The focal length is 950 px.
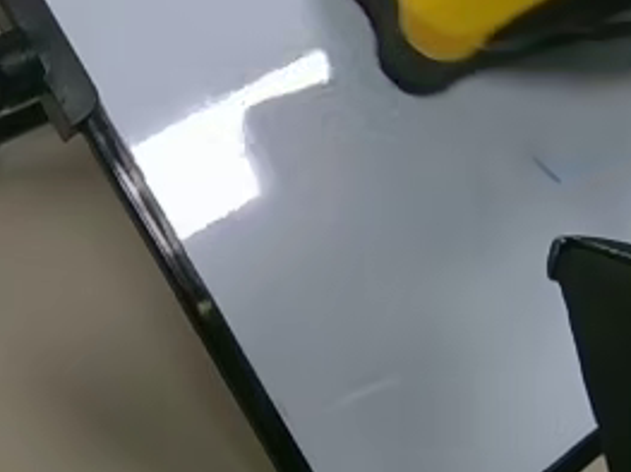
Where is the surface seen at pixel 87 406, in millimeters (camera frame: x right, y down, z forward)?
(-52, 39, 212)

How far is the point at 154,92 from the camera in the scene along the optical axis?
0.598 feet

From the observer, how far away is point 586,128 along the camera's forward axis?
8.85 inches

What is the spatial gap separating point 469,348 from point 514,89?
0.061m

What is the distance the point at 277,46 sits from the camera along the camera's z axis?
0.196 m

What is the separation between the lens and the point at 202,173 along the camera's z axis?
7.18 inches

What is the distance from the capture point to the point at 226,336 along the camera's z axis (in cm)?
17.8

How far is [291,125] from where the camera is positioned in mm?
193

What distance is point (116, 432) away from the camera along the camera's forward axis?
20.8cm

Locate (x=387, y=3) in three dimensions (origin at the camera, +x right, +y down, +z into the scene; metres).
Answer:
(0.014, -0.048, 0.197)

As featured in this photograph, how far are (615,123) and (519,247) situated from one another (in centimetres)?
4.4

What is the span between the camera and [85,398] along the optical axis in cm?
21.3

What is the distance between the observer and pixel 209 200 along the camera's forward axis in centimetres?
18.2

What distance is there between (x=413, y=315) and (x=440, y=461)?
0.093 feet

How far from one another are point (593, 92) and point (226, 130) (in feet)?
0.302

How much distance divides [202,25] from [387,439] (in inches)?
3.51

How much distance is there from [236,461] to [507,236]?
74 millimetres

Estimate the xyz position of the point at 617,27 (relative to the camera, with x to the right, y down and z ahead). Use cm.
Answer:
(6.0, -4.2, 19.8)
